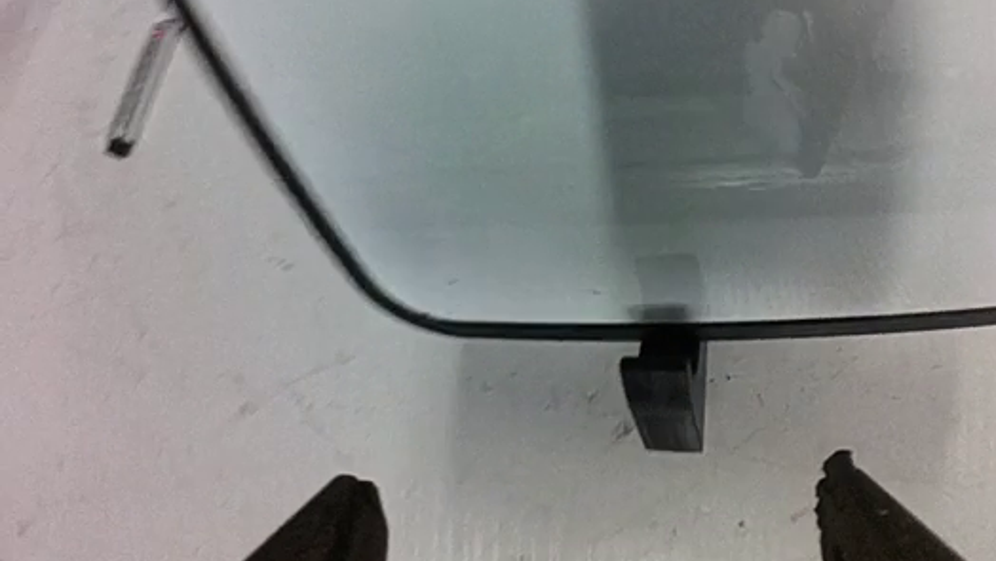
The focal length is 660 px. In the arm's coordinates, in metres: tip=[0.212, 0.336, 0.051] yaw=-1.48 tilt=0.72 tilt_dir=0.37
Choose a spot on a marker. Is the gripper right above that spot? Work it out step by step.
Marker: at (149, 69)
Where the gripper would land: (652, 460)
Gap right in the image ≈ -0.199 m
Gap up in the image ≈ 0.124 m
Image right, in the arm's axes = (cos(yaw), sin(yaw)) = (cos(-1.48), sin(-1.48)) = (0.091, -0.996)
Image up, in the arm's axes = (-sin(yaw), cos(yaw)) = (0.996, 0.091)
Move = gap right × image right + gap up × image up = -0.199 × (0.091, -0.996) + 0.124 × (0.996, 0.091) = (0.105, 0.209) m
Target = tip + move = (0.212, 0.336) + (0.105, 0.209) = (0.317, 0.545) m
Distance to move = √(0.105² + 0.209²) = 0.234 m
Lined up (within 0.02 m)? 0.234 ≥ 0.02, so no
